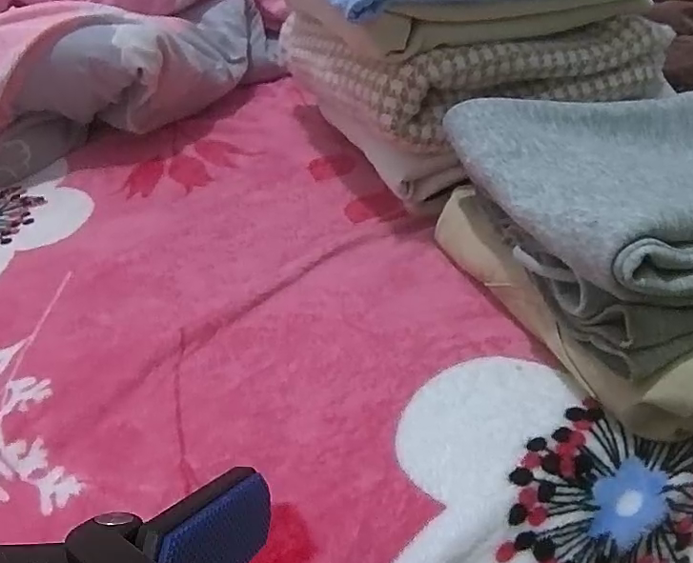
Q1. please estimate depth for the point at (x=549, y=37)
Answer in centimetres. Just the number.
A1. 46.1

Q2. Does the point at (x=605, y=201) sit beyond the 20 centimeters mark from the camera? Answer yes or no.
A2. Yes

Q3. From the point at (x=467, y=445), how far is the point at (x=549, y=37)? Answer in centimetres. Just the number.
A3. 28.6

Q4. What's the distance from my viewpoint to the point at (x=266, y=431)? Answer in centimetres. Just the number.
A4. 36.6

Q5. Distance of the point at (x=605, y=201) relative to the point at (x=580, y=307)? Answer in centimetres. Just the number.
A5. 6.0

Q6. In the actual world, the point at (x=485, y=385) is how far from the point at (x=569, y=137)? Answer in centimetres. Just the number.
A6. 17.7

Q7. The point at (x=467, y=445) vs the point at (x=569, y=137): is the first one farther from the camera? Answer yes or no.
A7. No

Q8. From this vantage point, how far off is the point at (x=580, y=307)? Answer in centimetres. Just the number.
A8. 36.7

